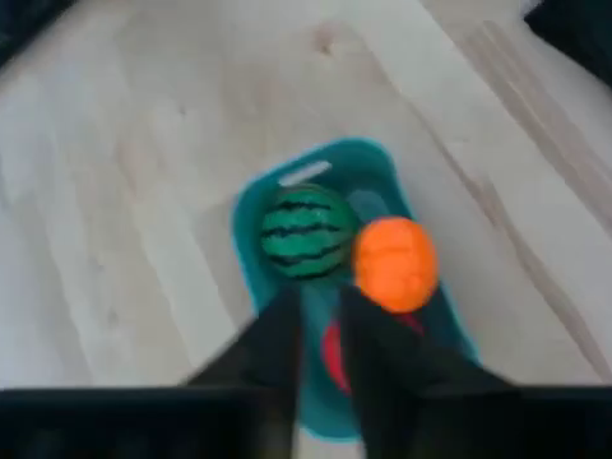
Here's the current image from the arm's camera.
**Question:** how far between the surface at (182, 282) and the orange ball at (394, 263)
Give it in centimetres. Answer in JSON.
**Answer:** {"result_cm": 18.0}

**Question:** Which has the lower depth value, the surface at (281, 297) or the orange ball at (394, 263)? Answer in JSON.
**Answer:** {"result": "surface at (281, 297)"}

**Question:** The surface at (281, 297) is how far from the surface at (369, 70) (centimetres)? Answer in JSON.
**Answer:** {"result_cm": 24.6}

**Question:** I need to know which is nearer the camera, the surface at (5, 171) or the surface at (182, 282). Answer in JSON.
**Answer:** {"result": "surface at (182, 282)"}

